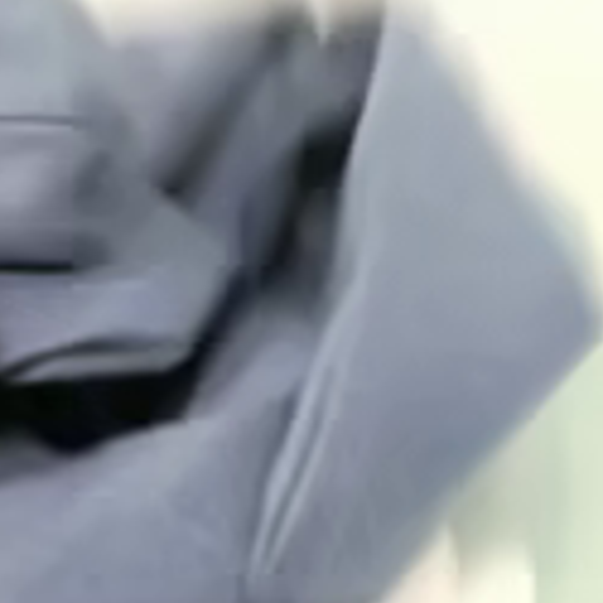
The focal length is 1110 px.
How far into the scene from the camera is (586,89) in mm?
230

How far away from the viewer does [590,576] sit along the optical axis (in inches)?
9.53

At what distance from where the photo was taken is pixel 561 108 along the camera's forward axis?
23.4 centimetres

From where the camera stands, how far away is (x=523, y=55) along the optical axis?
23.6cm

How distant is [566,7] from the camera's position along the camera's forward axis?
23.1 centimetres

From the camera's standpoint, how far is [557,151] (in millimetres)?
235

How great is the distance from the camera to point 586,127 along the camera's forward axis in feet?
0.759
